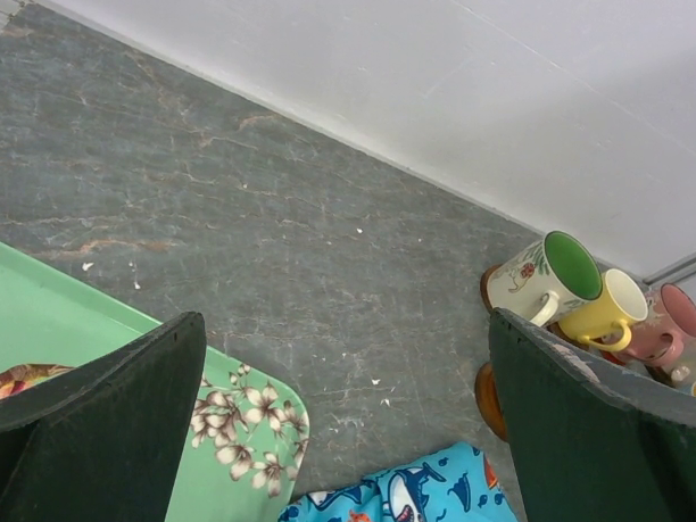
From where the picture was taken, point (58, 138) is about 0.510 m away.
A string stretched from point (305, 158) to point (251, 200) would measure 0.119 m.
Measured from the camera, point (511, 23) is 0.595 m away.
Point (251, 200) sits 0.588 m from the camera.
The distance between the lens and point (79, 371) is 0.097 m.
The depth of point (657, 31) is 0.589 m.
